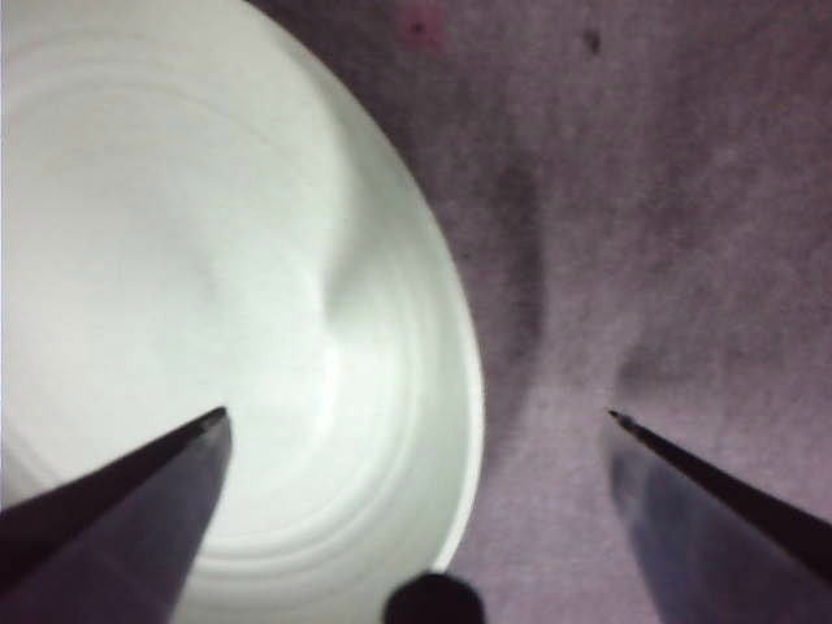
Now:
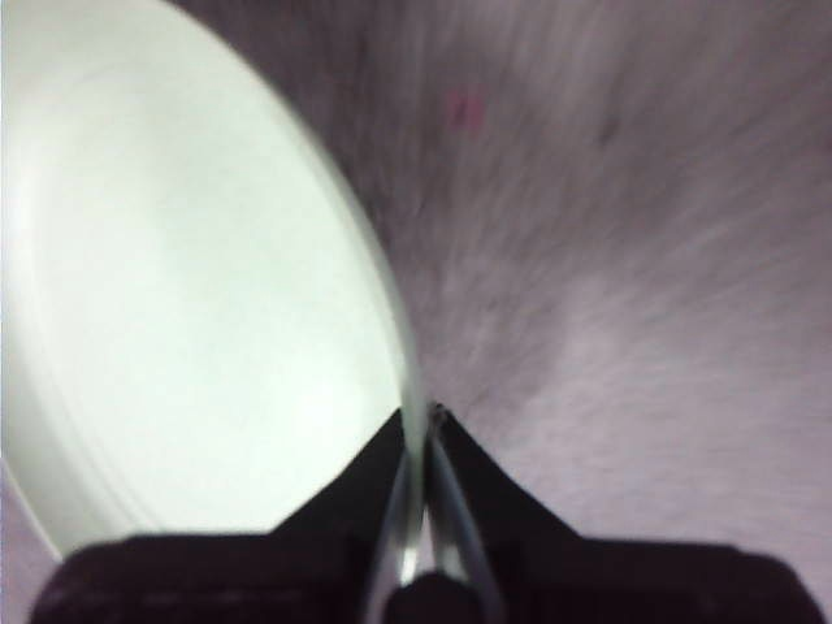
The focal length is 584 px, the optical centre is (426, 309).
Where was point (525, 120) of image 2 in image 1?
[493, 34]
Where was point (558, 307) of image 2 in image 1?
[541, 258]
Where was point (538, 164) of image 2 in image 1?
[511, 88]
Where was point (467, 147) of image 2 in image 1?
[426, 72]
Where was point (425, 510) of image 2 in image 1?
on the gripper
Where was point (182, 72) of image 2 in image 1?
out of view
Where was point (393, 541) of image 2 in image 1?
on the gripper
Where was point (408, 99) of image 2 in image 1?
[353, 16]
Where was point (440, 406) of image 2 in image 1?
on the gripper
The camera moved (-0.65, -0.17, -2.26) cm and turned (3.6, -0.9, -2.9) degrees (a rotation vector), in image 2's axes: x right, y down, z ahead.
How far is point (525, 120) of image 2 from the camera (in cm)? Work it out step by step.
In image 1: (493, 34)
Lens distortion: small
Without the rotation = (493, 34) rotated by (-3.6, 0.9, 2.9) degrees = (513, 81)
Parallax in y = 81 - 120 = -39 px
Pixels from centre = 81 - 309 = -228 px
Depth = (focal length * move down - pixels from centre * move ahead) / parallax = (584 * (-0.17) - (-228) * (-2.26)) / (-39) = (-99.28 - 515.28) / (-39) = -614.56 / (-39) = 15.8 cm
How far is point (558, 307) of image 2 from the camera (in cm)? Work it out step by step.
In image 1: (541, 258)
Lens distortion: small
Without the rotation = (541, 258) rotated by (-3.6, 0.9, 2.9) degrees = (552, 301)
Parallax in x = 552 - 558 = -6 px, too small to triangulate
Estimated depth ≈ 17.2 cm
